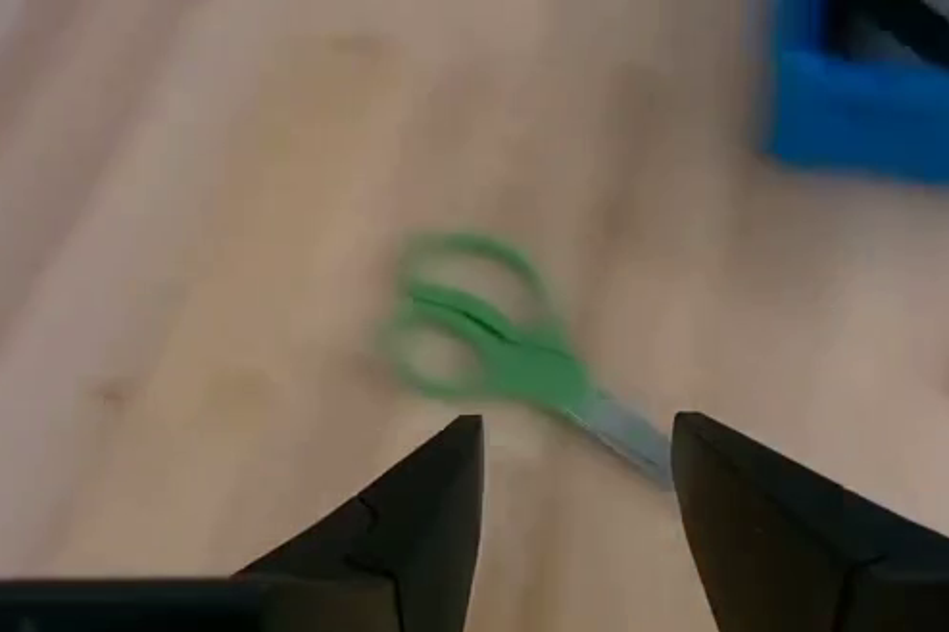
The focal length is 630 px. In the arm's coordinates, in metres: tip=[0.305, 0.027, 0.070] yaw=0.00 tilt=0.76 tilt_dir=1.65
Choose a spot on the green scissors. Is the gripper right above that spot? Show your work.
Green scissors: pixel (506, 365)
Where the gripper would land: (588, 514)
Offset right in the picture ~ -0.024 m
Offset up in the picture ~ 0.043 m
Picture right, in the arm's axes = (cos(yaw), sin(yaw)) = (cos(0.00), sin(0.00)) = (1.000, 0.000)
Picture up, in the arm's axes = (-sin(yaw), cos(yaw)) = (0.000, 1.000)
Move = offset right * picture right + offset up * picture up = -0.024 * (1.000, 0.000) + 0.043 * (0.000, 1.000) = (-0.024, 0.043) m
Target = tip + move = (0.305, 0.027) + (-0.024, 0.043) = (0.281, 0.070) m
Distance to move = sqrt((-0.024)**2 + 0.043**2) = 0.049 m
Lined up (within 0.02 m)? 0.049 >= 0.02, so no
